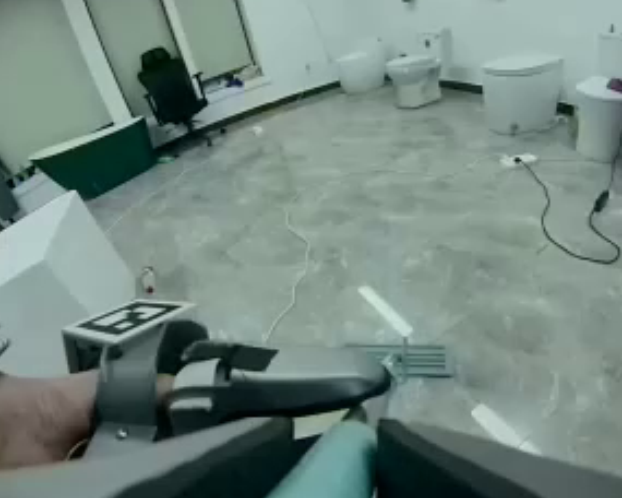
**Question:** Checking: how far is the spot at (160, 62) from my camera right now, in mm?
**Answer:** 3329mm

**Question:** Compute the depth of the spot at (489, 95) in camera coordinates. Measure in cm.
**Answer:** 201.2cm

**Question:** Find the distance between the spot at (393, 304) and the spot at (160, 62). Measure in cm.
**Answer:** 377.5cm

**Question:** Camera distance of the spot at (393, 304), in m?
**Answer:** 1.152m

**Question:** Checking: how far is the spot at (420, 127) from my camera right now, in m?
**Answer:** 2.467m

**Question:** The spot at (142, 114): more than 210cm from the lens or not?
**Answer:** yes

